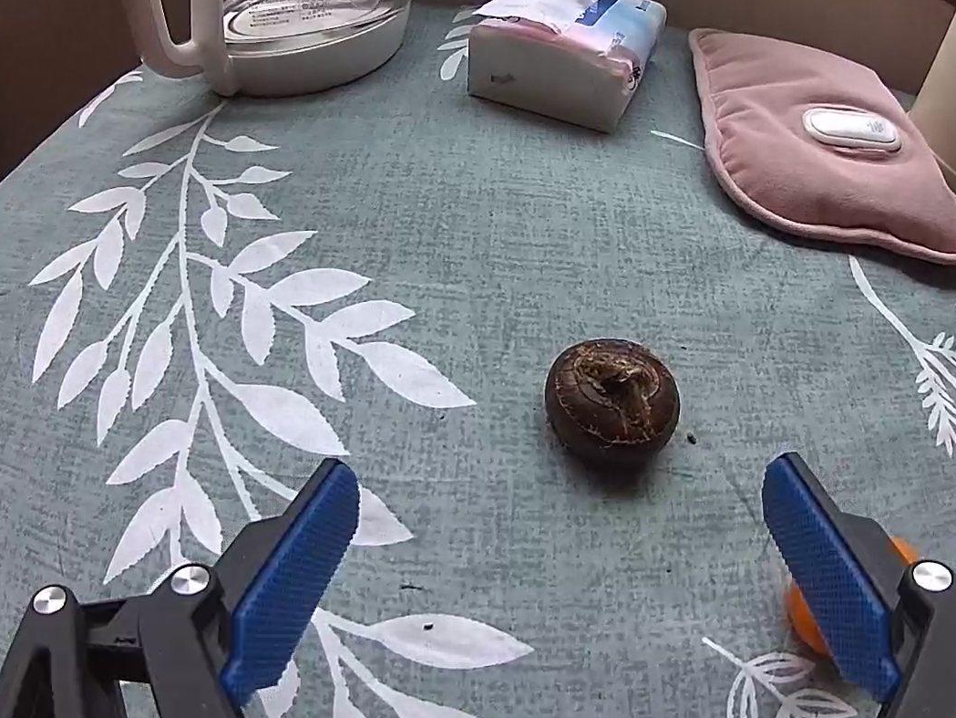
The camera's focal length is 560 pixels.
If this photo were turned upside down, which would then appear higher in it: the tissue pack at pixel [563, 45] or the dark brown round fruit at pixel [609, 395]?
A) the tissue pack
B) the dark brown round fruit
B) the dark brown round fruit
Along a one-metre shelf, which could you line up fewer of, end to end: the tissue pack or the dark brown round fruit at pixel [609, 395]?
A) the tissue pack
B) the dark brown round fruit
A) the tissue pack
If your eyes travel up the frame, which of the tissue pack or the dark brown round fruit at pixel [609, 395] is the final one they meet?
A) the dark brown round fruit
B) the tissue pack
B) the tissue pack
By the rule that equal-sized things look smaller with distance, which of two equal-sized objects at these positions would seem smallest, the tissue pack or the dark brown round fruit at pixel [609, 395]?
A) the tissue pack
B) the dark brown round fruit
A) the tissue pack
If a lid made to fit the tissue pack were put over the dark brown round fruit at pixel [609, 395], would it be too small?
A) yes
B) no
B) no
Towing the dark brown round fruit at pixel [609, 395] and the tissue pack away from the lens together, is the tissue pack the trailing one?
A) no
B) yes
A) no
